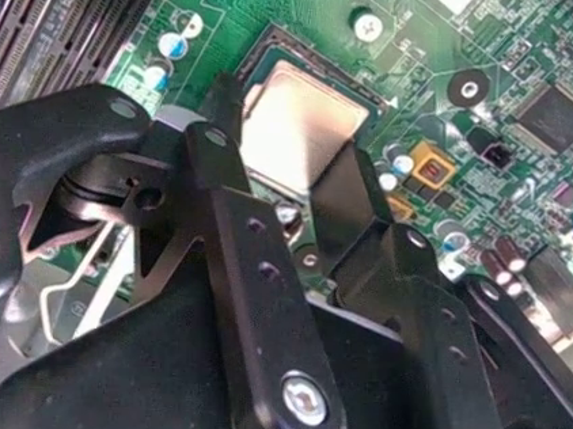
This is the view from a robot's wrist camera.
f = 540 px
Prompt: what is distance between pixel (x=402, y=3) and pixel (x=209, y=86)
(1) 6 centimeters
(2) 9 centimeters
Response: (1) 6 centimeters

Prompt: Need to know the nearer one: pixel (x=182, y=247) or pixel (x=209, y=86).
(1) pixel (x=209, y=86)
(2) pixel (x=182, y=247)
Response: (2) pixel (x=182, y=247)

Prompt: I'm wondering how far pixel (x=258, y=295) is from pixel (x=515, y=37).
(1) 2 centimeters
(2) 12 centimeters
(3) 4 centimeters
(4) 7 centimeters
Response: (2) 12 centimeters

